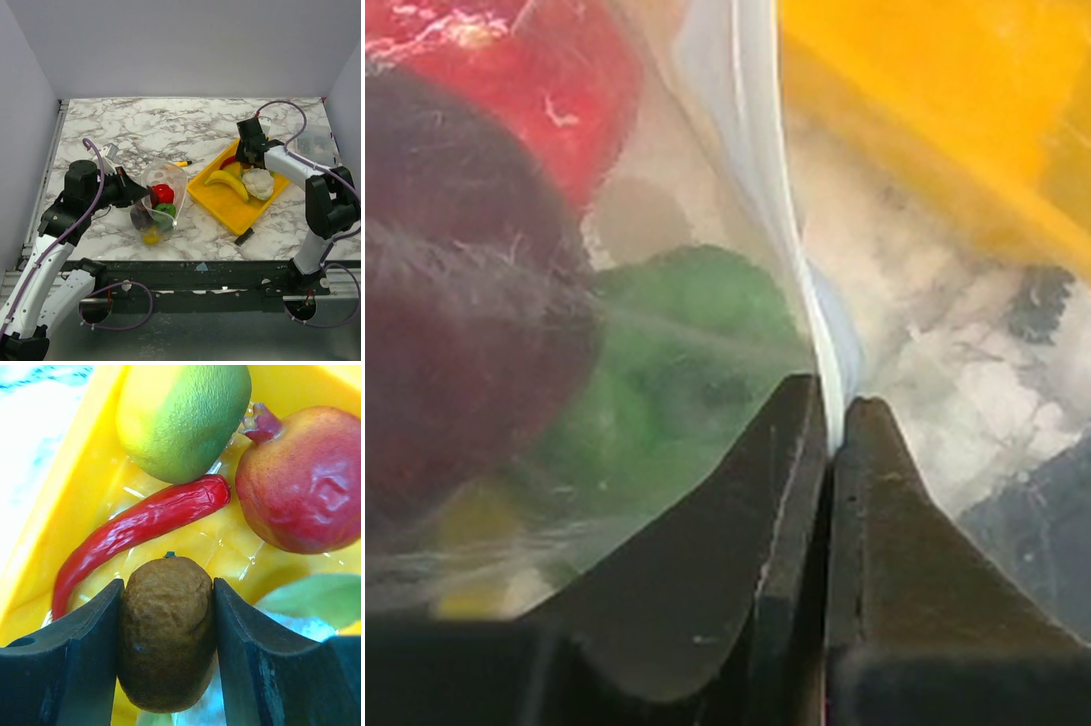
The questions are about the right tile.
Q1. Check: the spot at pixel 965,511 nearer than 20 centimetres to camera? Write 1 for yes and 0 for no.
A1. 0

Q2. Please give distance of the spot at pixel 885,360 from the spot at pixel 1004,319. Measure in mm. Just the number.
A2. 64

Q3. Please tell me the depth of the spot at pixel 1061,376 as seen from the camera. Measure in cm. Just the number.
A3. 50.7

